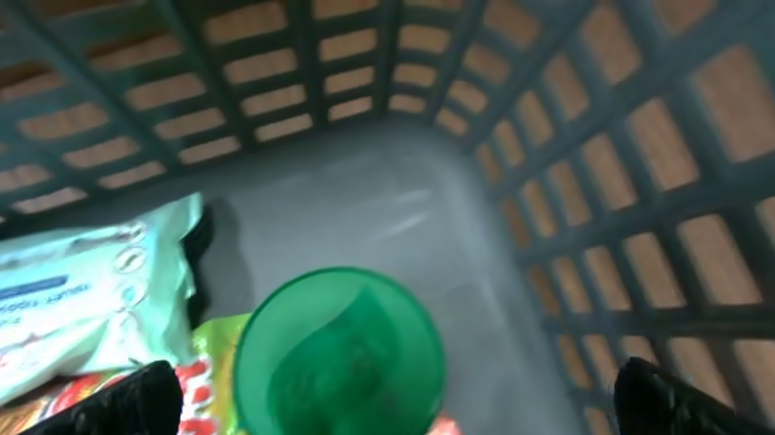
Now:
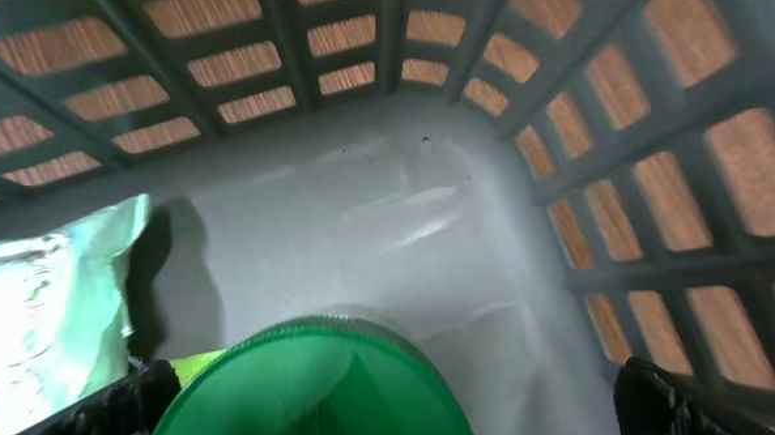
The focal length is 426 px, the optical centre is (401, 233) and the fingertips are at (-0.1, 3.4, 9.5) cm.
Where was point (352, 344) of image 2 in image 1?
[362, 278]
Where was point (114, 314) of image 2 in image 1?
[182, 279]
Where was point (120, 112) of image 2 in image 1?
[189, 134]
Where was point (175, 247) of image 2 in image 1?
[217, 235]
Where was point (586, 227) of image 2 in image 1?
[524, 217]
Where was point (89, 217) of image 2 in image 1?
[161, 209]
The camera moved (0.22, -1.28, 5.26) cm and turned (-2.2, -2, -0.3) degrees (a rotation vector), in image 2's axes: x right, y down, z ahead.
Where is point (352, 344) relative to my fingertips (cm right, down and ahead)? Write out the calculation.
Same point in image 1: (362, 278)
Lens distortion: small
With the camera's turn undone = (362, 278) rotated by (2.2, 2, 0.3) degrees = (377, 261)
Shift in y = 261 - 344 = -83 px
Pixels from centre = 261 - 233 = 28 px
Depth = (focal length * move down - pixels from centre * move ahead) / shift = (426 * (-1.28) - 28 * 5.26) / (-83) = (-545.28 - 147.28) / (-83) = -692.56 / (-83) = 8.3 cm
Right of the camera = (x - centre x) * depth / focal length = (352 - 401) * 8.3 / 426 = -1.0 cm
Down from the camera = (y - centre y) * depth / focal length = (344 - 233) * 8.3 / 426 = 2.2 cm
From the fingertips = (right, down, depth) - fingertips = (-1.0, 2.2, 8.3) - (-0.1, 3.4, 9.5) = (-0.9, -1.2, -1.2) cm
Would the fingertips close on that exact spot? maybe
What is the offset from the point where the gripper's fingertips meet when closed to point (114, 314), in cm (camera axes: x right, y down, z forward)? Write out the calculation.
Same point in image 1: (182, 279)
Lens distortion: small
With the camera's turn undone = (182, 279) rotated by (2.2, 2, 0.3) degrees = (201, 261)
Shift in x = 201 - 114 = 87 px
Pixels from centre = 201 - 401 = -200 px
Depth = (focal length * move right - pixels from centre * move ahead) / shift = (426 * 0.22 - (-200) * 5.26) / 87 = (93.72 - (-1052)) / 87 = 1145.72 / 87 = 13.2 cm
Right of the camera = (x - centre x) * depth / focal length = (114 - 401) * 13.2 / 426 = -8.9 cm
Down from the camera = (y - centre y) * depth / focal length = (314 - 233) * 13.2 / 426 = 2.5 cm
From the fingertips = (right, down, depth) - fingertips = (-8.9, 2.5, 13.2) - (-0.1, 3.4, 9.5) = (-8.8, -0.9, 3.7) cm
Would the fingertips close on that exact spot? no
